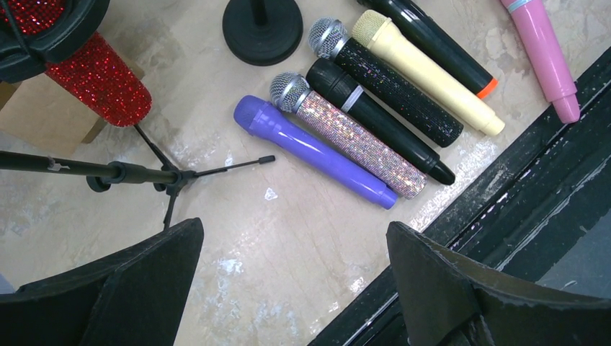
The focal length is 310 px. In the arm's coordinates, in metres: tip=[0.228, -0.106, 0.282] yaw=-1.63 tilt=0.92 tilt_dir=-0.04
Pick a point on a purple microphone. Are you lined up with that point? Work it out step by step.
Purple microphone: pixel (257, 115)
Going straight down, the gripper lands at: (308, 209)
Error right in the picture ≈ -0.061 m
Error up in the picture ≈ 0.114 m
Picture right, in the arm's axes = (cos(yaw), sin(yaw)) = (cos(-1.63), sin(-1.63)) = (-0.059, -0.998)
Picture up, in the arm's axes = (-sin(yaw), cos(yaw)) = (0.998, -0.059)
Move = error right × picture right + error up × picture up = -0.061 × (-0.059, -0.998) + 0.114 × (0.998, -0.059) = (0.117, 0.054) m
Target = tip + move = (0.228, -0.106) + (0.117, 0.054) = (0.345, -0.052) m
Distance to move = √(0.117² + 0.054²) = 0.129 m
Lined up (within 0.02 m)? 0.129 ≥ 0.02, so no
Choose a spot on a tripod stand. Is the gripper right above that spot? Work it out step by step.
Tripod stand: pixel (168, 178)
Going straight down, the gripper lands at: (308, 209)
Error right in the picture ≈ -0.158 m
Error up in the picture ≈ 0.036 m
Picture right, in the arm's axes = (cos(yaw), sin(yaw)) = (cos(-1.63), sin(-1.63)) = (-0.059, -0.998)
Picture up, in the arm's axes = (-sin(yaw), cos(yaw)) = (0.998, -0.059)
Move = error right × picture right + error up × picture up = -0.158 × (-0.059, -0.998) + 0.036 × (0.998, -0.059) = (0.045, 0.156) m
Target = tip + move = (0.228, -0.106) + (0.045, 0.156) = (0.273, 0.050) m
Distance to move = √(0.045² + 0.156²) = 0.162 m
Lined up (within 0.02 m)? 0.162 ≥ 0.02, so no
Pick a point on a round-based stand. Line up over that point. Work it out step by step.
Round-based stand: pixel (261, 21)
Going straight down, the gripper lands at: (308, 209)
Error right in the picture ≈ -0.062 m
Error up in the picture ≈ 0.244 m
Picture right, in the arm's axes = (cos(yaw), sin(yaw)) = (cos(-1.63), sin(-1.63)) = (-0.059, -0.998)
Picture up, in the arm's axes = (-sin(yaw), cos(yaw)) = (0.998, -0.059)
Move = error right × picture right + error up × picture up = -0.062 × (-0.059, -0.998) + 0.244 × (0.998, -0.059) = (0.247, 0.047) m
Target = tip + move = (0.228, -0.106) + (0.247, 0.047) = (0.475, -0.059) m
Distance to move = √(0.247² + 0.047²) = 0.251 m
Already lined up (within 0.02 m)? 0.251 ≥ 0.02, so no
